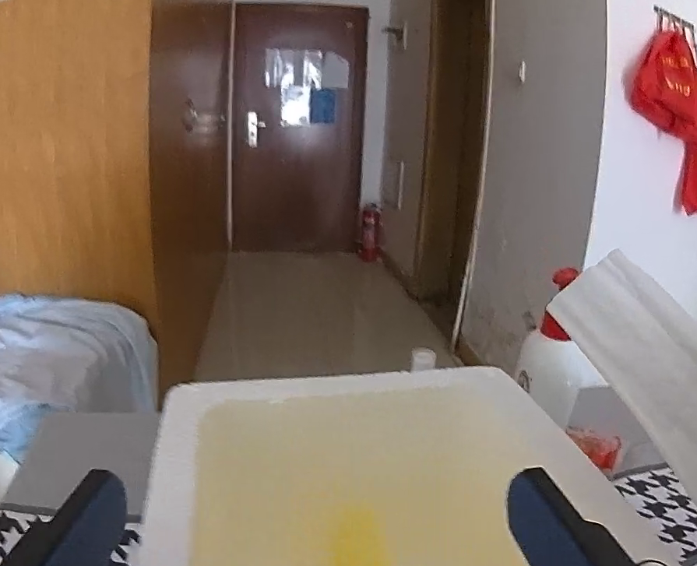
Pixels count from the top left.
> Camera distance of the spot at pixel 462,304? Use metres. Leave out the unit.
2.25
> How far is the spot at pixel 290,70 from where the picture was taken? Use metres. Leave out the unit.
3.43
> Please tell me the depth of the spot at pixel 9,79 as seen from the camera. Use metres. Leave out the unit.
1.01
